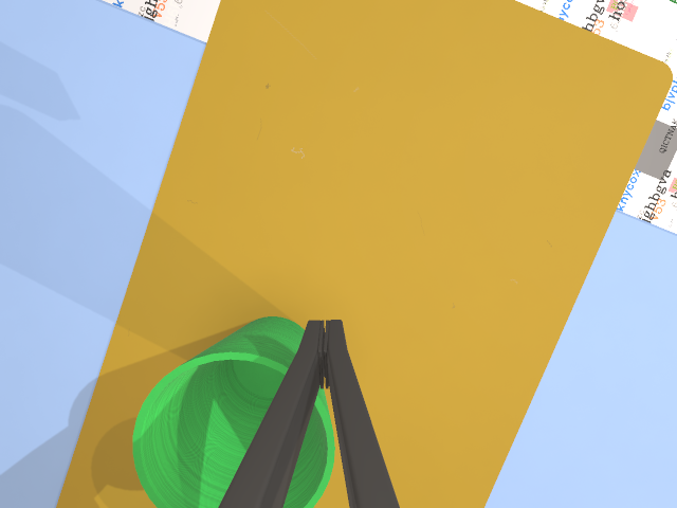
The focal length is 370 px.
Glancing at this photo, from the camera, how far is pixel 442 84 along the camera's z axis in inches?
9.10

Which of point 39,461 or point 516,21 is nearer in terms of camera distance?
point 516,21

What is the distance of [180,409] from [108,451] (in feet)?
0.403

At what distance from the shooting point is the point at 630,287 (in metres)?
0.246

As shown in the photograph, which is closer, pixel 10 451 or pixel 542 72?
pixel 542 72

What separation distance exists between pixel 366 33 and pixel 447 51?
0.051 metres

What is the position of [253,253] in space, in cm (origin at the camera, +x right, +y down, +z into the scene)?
(-5.5, 0.0, 24.0)

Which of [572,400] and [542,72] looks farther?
[572,400]

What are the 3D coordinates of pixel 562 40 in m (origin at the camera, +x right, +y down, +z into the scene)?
(0.137, -0.131, 0.229)

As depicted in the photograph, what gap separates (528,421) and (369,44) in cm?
26.7

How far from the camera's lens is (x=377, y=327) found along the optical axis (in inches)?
9.69

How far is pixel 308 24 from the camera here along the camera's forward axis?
22.7 cm

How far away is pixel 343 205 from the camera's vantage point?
238 millimetres

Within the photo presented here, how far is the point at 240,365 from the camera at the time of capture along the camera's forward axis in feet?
0.799

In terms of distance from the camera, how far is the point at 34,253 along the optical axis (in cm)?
23.9

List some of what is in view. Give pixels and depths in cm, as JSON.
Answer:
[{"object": "cup", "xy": [223, 420], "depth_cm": 21.0}]

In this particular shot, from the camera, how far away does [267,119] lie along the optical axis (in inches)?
9.13
